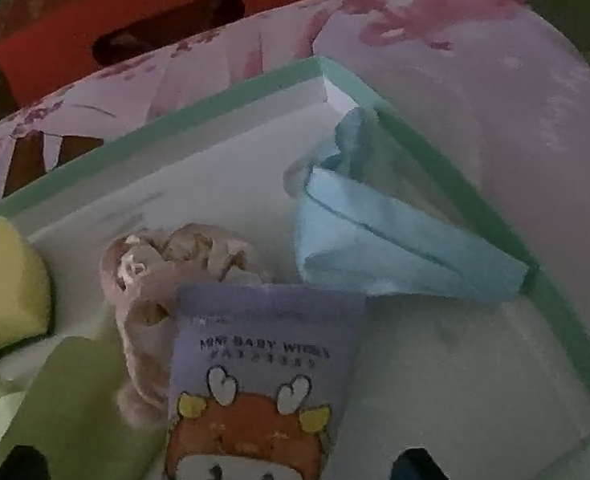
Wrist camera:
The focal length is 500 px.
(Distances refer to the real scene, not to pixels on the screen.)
- How far is it from pixel (x=341, y=214) over to pixel (x=290, y=141)?
- Approximately 12.0 cm.
- Estimate depth: pixel (x=120, y=161).
- Approximately 25.7 cm.
- what depth is pixel (x=38, y=391) at
- Approximately 15.3 cm.
- What's the distance from my viewpoint to pixel (x=290, y=141)?
- Approximately 26.5 cm.
- Need the closer of pixel (x=196, y=144) and pixel (x=341, y=214) to the camera.
- Pixel (x=341, y=214).
